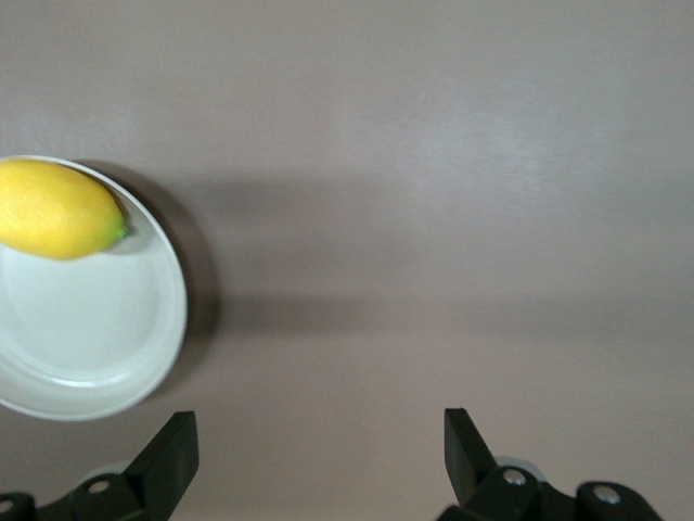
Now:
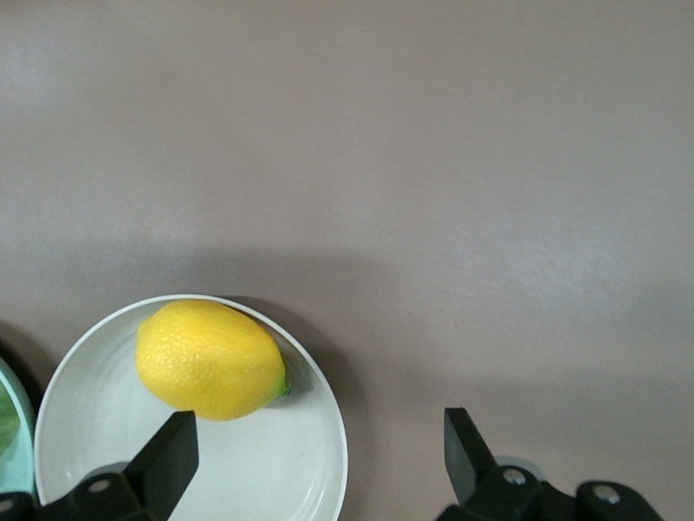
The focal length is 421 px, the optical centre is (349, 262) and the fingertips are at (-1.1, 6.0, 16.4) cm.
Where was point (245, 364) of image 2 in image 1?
[68, 207]
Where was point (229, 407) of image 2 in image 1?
[60, 246]
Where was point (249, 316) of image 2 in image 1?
[84, 173]
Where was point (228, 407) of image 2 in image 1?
[59, 246]
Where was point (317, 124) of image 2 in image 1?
out of view
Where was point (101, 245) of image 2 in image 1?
out of view
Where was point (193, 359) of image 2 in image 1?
[16, 202]
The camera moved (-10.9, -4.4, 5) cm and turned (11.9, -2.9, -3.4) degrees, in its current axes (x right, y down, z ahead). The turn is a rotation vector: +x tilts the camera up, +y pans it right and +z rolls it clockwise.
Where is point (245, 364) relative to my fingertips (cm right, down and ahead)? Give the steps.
Same point in image 1: (68, 207)
Lens distortion: small
Without the rotation = (68, 207) rotated by (-11.9, 2.9, 3.4) degrees = (101, 280)
Parallax in x = 101 - 245 = -144 px
Pixels from centre = 101 - 349 = -248 px
Depth = (focal length * move right - pixels from centre * move ahead) / parallax = (421 * (-10.9) - (-248) * 5) / (-144) = (-4588.9 - (-1240)) / (-144) = -3348.9 / (-144) = 23.3 cm
Right of the camera = (x - centre x) * depth / focal length = (245 - 349) * 23.3 / 421 = -5.8 cm
Down from the camera = (y - centre y) * depth / focal length = (364 - 262) * 23.3 / 421 = 5.6 cm
Offset = (right, down, depth) - fingertips = (-5.8, 5.6, 23.3) - (-1.1, 6.0, 16.4) = (-4.7, -0.4, 6.9) cm
Would the fingertips close on that exact spot? no
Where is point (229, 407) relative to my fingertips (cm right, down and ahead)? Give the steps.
Same point in image 1: (60, 246)
Lens distortion: small
Without the rotation = (60, 246) rotated by (-11.9, 2.9, 3.4) degrees = (87, 317)
Parallax in x = 87 - 229 = -142 px
Pixels from centre = 87 - 349 = -262 px
Depth = (focal length * move right - pixels from centre * move ahead) / parallax = (421 * (-10.9) - (-262) * 5) / (-142) = (-4588.9 - (-1310)) / (-142) = -3278.9 / (-142) = 23.1 cm
Right of the camera = (x - centre x) * depth / focal length = (229 - 349) * 23.1 / 421 = -6.6 cm
Down from the camera = (y - centre y) * depth / focal length = (407 - 262) * 23.1 / 421 = 8.0 cm
Offset = (right, down, depth) - fingertips = (-6.6, 8.0, 23.1) - (-1.1, 6.0, 16.4) = (-5.5, 2.0, 6.7) cm
Would the fingertips close on that exact spot? no
